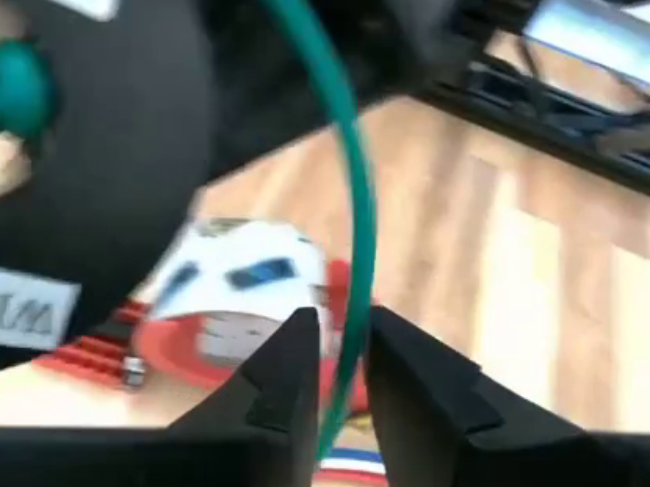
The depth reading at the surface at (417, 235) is 0.369 m.
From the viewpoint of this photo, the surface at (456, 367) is 0.076 m away.
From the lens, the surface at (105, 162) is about 0.063 m away.
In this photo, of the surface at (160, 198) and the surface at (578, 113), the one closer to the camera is the surface at (160, 198).
